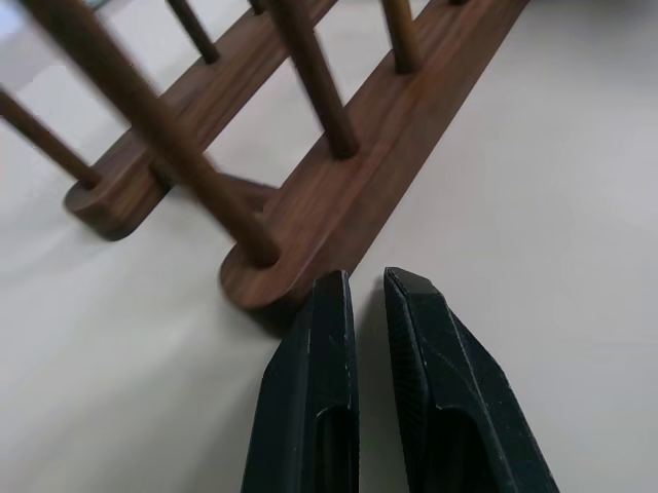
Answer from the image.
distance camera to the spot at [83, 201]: 151 mm
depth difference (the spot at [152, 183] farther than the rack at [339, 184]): 54 mm
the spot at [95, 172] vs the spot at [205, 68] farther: the spot at [205, 68]
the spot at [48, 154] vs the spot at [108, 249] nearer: the spot at [48, 154]
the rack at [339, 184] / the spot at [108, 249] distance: 108 mm
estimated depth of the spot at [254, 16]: 195 mm
